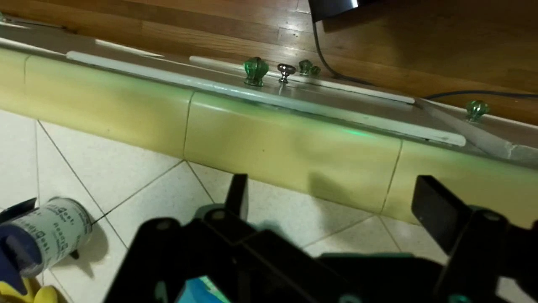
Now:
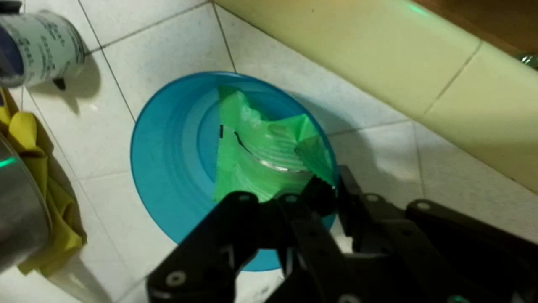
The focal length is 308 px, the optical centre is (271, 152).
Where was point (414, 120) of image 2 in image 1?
[377, 214]
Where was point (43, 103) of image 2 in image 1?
[61, 274]
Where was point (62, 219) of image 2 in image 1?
out of view
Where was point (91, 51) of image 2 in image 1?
[97, 220]
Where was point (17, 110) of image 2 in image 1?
[39, 287]
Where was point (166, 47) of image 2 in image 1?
[157, 203]
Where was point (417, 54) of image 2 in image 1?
[357, 163]
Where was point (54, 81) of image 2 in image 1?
[69, 253]
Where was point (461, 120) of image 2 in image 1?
hidden
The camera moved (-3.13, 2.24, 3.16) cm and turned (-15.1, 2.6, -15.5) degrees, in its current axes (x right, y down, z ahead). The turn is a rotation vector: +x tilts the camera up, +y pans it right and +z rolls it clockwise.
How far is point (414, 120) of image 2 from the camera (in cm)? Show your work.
Same point in image 1: (377, 214)
Lens distortion: small
With the camera's turn undone = (377, 214) rotated by (15.1, -2.6, 15.5) degrees = (350, 156)
Disparity in x = 350 - 414 = -64 px
Pixels from centre = 350 - 271 = 79 px
Depth = (focal length * move right - pixels from centre * move ahead) / disparity = (308 * (-3.13) - 79 * 3.16) / (-64) = (-964.04 - 249.64) / (-64) = -1213.68 / (-64) = 19.0 cm
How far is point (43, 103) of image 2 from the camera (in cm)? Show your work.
Same point in image 1: (61, 274)
Lens distortion: small
With the camera's turn undone = (61, 274) rotated by (15.1, -2.6, 15.5) degrees = (35, 130)
Disparity in y = 130 - 103 = 27 px
Pixels from centre = 130 - 152 = -22 px
Depth = (focal length * move down - pixels from centre * move ahead) / disparity = (308 * 2.24 - (-22) * 3.16) / 27 = (689.92 - (-69.52)) / 27 = 759.44 / 27 = 28.1 cm
